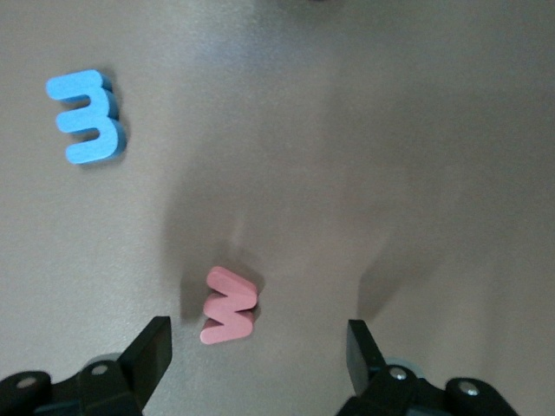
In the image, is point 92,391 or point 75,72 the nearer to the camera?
point 92,391

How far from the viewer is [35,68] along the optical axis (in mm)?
144

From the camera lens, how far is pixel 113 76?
0.475ft

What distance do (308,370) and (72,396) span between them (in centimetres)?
10.3

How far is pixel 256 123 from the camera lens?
0.148 m

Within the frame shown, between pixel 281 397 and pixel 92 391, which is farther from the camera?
pixel 281 397

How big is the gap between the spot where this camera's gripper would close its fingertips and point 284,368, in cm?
2.0

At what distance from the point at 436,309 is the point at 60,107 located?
19.7 cm

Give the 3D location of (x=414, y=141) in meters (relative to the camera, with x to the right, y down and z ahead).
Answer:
(0.060, -0.031, 0.150)

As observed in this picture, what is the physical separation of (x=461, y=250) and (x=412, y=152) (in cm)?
5.3

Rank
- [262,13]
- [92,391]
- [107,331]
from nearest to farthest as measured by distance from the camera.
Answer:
[92,391] < [262,13] < [107,331]

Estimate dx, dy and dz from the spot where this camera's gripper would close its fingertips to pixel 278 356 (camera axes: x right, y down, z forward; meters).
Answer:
(0.010, 0.009, 0.001)

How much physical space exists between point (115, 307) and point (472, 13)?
20.8cm

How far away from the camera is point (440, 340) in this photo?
16.4 centimetres

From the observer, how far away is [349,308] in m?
0.161

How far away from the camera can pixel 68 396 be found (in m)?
0.101

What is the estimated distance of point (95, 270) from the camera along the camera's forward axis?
15.8 centimetres

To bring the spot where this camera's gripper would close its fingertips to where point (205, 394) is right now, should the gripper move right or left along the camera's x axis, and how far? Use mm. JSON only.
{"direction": "left", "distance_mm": 27}

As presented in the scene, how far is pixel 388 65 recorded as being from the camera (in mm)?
145

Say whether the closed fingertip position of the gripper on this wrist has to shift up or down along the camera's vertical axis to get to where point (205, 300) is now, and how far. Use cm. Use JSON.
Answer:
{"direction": "up", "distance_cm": 2.0}

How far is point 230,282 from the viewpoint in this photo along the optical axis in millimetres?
152

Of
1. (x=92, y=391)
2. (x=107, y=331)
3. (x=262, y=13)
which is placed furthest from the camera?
(x=107, y=331)

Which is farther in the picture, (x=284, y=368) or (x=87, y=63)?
(x=284, y=368)

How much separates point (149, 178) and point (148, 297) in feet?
0.186

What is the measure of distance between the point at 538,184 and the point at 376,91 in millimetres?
87

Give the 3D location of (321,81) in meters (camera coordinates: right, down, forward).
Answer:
(0.018, -0.057, 0.146)

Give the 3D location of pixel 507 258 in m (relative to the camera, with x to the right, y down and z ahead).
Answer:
(0.108, 0.022, 0.158)
